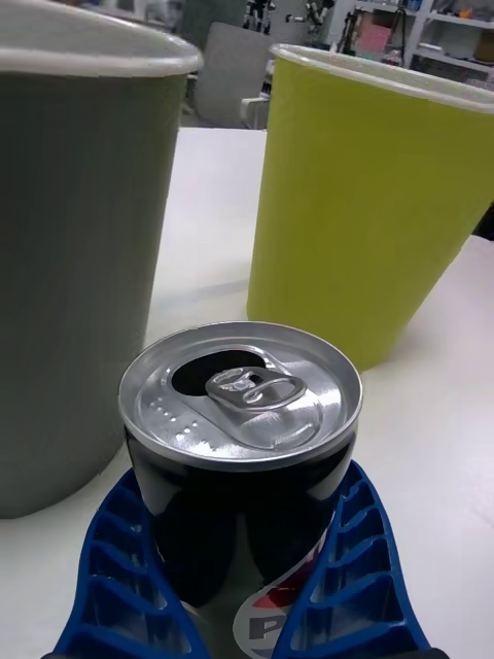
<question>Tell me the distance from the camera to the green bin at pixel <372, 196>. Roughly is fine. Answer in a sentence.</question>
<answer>From the viewpoint of this photo, the green bin at pixel <372, 196> is 26 cm away.</answer>
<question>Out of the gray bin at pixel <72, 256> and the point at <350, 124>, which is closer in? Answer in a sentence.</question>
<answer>In this photo, of the gray bin at pixel <72, 256> and the point at <350, 124>, the one closer to the camera is the gray bin at pixel <72, 256>.</answer>
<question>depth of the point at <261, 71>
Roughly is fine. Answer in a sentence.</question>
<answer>Seen from the camera, the point at <261, 71> lies at a depth of 273 cm.</answer>
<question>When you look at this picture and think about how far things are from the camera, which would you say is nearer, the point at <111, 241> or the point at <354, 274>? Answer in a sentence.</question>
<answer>When the point at <111, 241> and the point at <354, 274> are compared by distance to the camera, the closer is the point at <111, 241>.</answer>
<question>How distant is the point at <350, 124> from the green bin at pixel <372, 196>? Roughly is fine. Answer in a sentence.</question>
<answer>A string stretched from the green bin at pixel <372, 196> to the point at <350, 124> would measure 5 cm.</answer>
